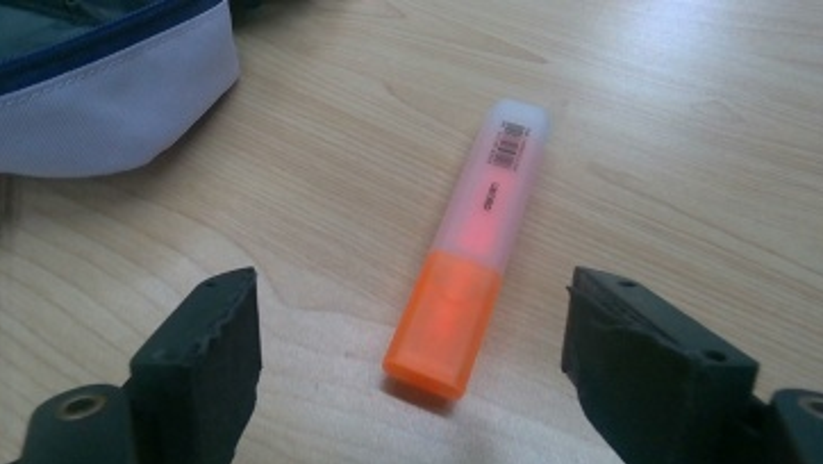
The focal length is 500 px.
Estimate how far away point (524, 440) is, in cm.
14.0
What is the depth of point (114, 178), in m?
0.188
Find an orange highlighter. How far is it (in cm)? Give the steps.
Position in the image: (469, 258)
Endpoints: (437, 235), (506, 259)
Apparent size = √((506 − 437)² + (259 − 235)²) = 73 px
Actual size ≈ 2.2 cm
Depth = focal length × actual size / apparent size = 500 × 2.2 / 73 = 15.1 cm
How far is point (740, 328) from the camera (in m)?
0.157
